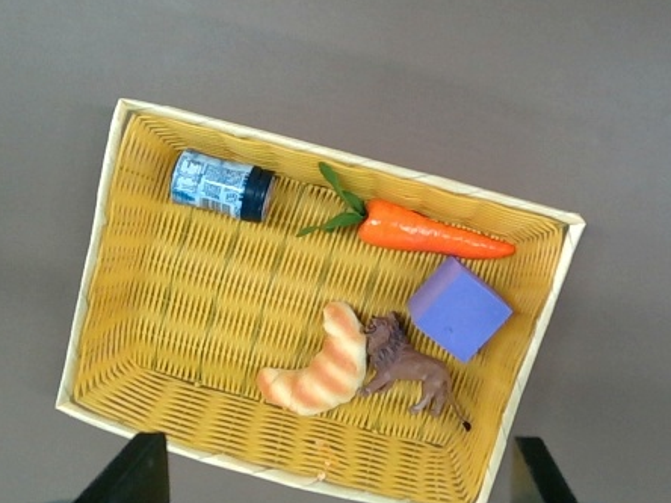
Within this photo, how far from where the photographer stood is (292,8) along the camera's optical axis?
1.666ft

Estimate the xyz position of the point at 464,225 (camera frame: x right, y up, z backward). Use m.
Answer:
(0.115, 0.023, -0.513)

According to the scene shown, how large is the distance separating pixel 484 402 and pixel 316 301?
17.9cm

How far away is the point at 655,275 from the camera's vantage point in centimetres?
52.2

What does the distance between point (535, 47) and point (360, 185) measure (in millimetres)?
198

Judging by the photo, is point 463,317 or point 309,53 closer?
point 463,317

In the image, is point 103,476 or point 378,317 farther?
point 378,317

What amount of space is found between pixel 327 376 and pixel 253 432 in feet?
0.284

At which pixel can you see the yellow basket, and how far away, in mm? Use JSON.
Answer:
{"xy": [185, 310], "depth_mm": 563}

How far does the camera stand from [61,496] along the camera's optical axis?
61.2 centimetres

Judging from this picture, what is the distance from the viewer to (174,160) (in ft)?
1.755

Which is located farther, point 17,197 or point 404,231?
point 17,197

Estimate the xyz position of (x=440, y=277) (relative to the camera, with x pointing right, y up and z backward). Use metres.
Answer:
(0.091, -0.022, -0.500)

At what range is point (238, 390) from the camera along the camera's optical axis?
1.883 feet

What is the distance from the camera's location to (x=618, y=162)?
50.7 cm

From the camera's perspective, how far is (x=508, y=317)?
515 millimetres

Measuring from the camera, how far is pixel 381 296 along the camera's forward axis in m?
0.545

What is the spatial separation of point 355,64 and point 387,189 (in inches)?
4.69
